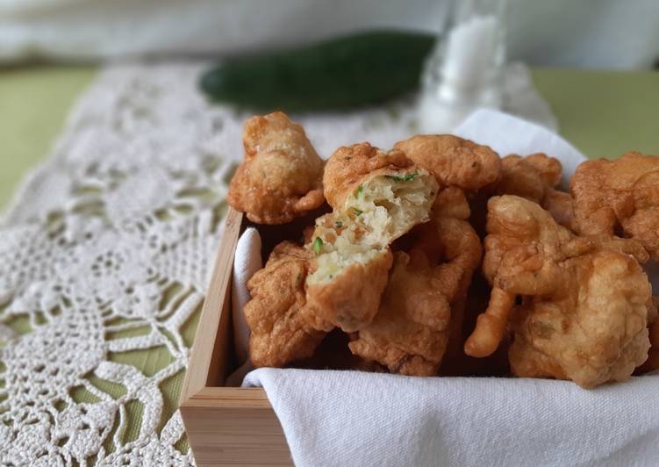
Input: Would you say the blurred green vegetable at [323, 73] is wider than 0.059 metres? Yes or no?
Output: no
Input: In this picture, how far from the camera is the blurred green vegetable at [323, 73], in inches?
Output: 24.5
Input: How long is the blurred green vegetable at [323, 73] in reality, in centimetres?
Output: 15.5
